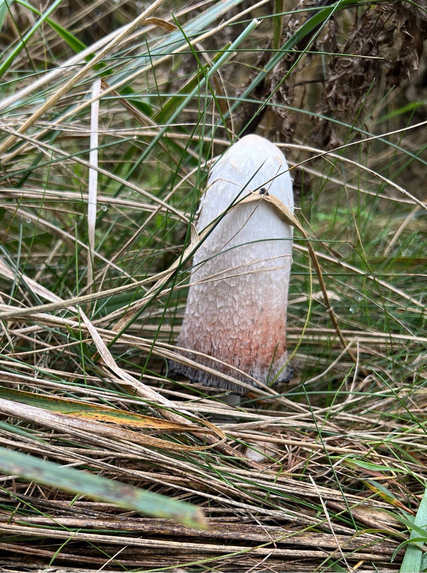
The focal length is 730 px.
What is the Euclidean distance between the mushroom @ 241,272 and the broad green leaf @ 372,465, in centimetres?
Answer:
10.5 cm
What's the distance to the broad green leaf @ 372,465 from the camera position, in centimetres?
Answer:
32.1 cm
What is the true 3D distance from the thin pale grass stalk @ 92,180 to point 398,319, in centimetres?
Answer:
18.3 cm
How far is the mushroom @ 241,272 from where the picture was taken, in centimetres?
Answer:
34.3 cm
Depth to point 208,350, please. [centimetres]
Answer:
35.1 cm
